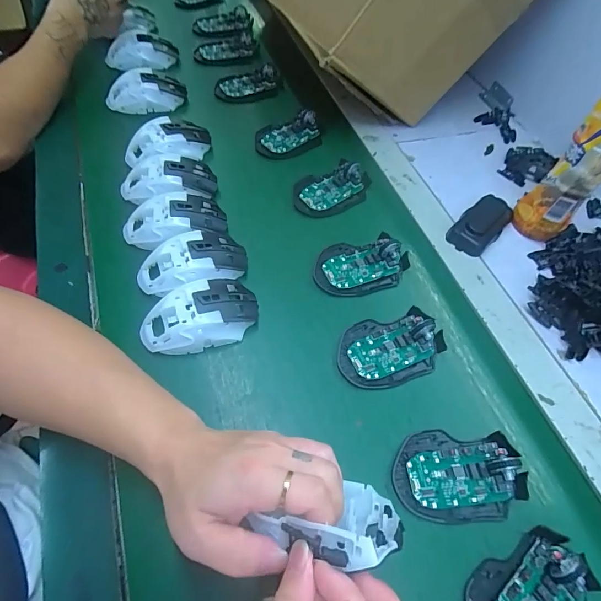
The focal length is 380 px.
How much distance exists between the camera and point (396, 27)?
456mm

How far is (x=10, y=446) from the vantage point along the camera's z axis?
41.6cm

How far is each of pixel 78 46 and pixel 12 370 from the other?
0.512 metres

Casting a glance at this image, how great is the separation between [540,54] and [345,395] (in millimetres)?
613

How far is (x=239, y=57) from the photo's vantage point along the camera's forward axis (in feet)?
2.221

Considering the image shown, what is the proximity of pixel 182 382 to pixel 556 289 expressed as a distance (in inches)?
16.84

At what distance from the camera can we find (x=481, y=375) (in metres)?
0.402

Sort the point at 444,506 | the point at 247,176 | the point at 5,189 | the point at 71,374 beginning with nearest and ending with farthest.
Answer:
the point at 71,374 < the point at 444,506 < the point at 247,176 < the point at 5,189

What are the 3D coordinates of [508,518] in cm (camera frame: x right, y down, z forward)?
(17.9, 18.8, 32.7)

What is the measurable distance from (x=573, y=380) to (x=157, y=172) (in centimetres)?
53.2

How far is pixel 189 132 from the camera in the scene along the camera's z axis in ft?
1.715

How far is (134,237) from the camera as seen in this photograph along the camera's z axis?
0.443 meters

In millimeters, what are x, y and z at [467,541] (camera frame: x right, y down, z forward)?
(139, 201, 316)

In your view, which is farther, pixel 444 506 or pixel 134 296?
pixel 134 296

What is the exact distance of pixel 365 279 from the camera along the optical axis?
0.448 m

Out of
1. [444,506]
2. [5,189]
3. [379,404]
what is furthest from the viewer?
[5,189]

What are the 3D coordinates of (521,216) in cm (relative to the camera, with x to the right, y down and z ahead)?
(29.1, -11.1, 50.1)

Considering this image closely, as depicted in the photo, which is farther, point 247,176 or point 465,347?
point 247,176

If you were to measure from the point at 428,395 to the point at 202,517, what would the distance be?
0.800 ft

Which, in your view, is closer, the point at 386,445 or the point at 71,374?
the point at 71,374

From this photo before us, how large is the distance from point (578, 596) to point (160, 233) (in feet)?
1.650

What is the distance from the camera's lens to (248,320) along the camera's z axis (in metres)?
0.393

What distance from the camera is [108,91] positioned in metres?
0.575
